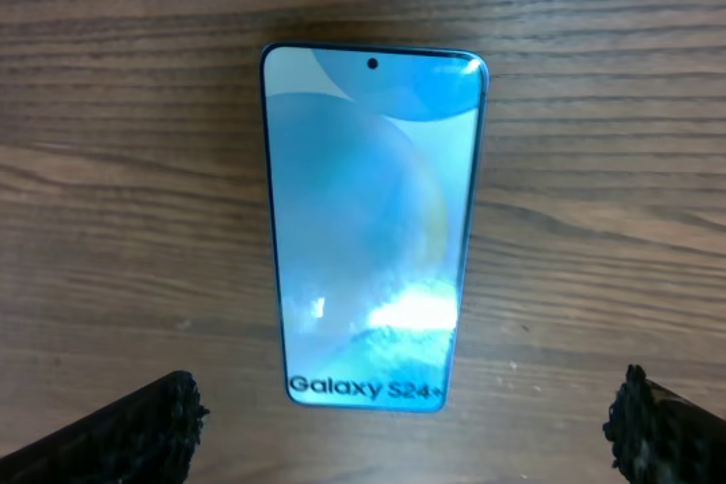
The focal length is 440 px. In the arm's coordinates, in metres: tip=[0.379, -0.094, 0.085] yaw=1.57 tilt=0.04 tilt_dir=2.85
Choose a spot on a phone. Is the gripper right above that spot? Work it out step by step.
Phone: pixel (375, 108)
Spot straight below the gripper: (409, 245)
Gap right in the image ≈ -0.012 m
Gap up in the image ≈ 0.051 m
Image right, in the arm's axes = (cos(yaw), sin(yaw)) = (cos(1.57), sin(1.57)) = (0.001, 1.000)
Image up, in the arm's axes = (-sin(yaw), cos(yaw)) = (-1.000, 0.001)
Move = gap right * image right + gap up * image up = -0.012 * (0.001, 1.000) + 0.051 * (-1.000, 0.001) = (-0.051, -0.012) m
New position = tip + move = (0.379, -0.094) + (-0.051, -0.012) = (0.328, -0.106) m
Distance to move = sqrt((-0.051)^2 + (-0.012)^2) = 0.052 m
Lined up (within 0.02 m)? 0.052 >= 0.02, so no
